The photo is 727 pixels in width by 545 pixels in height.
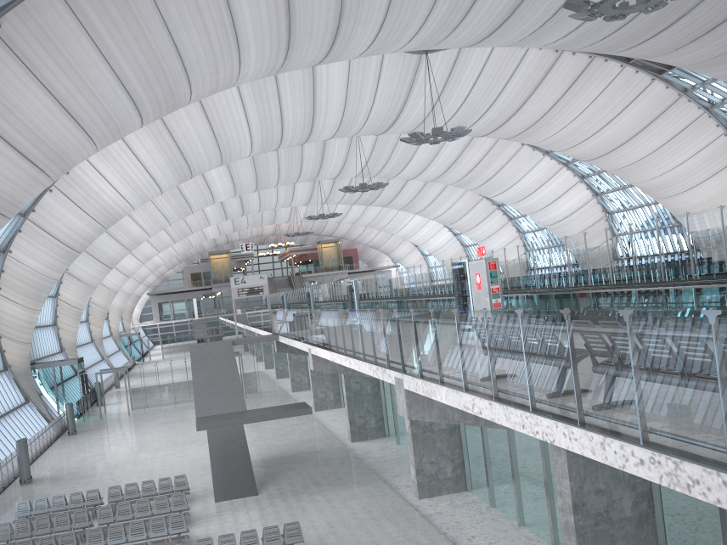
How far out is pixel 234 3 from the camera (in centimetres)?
2535

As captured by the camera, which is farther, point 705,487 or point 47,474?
point 47,474

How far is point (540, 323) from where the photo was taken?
7221mm

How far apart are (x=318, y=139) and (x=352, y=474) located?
95.2 feet

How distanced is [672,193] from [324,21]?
116ft

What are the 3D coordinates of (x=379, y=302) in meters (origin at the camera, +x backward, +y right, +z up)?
(-33.00, 0.69, -1.33)

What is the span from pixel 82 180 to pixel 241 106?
376 inches

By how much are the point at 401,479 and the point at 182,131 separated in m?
25.1

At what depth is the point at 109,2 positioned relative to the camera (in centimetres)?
2295

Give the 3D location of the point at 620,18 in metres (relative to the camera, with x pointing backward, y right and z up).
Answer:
(-24.62, 8.33, 8.24)

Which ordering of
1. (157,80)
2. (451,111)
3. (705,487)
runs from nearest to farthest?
(705,487) → (157,80) → (451,111)

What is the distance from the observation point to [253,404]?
47366mm

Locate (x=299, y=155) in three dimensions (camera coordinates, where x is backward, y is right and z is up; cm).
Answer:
(-6235, -529, 963)

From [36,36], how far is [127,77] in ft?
12.0

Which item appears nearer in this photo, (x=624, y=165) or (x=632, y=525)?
(x=632, y=525)

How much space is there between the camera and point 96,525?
23608 mm

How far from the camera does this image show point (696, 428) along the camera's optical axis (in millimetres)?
5096

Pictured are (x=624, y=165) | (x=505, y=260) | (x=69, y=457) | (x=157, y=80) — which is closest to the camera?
(x=505, y=260)

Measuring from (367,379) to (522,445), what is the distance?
14.5 meters

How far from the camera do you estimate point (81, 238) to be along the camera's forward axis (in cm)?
4426

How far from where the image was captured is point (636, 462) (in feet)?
19.3

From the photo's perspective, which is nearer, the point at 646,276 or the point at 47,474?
the point at 646,276

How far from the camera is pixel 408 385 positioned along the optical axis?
1210 cm
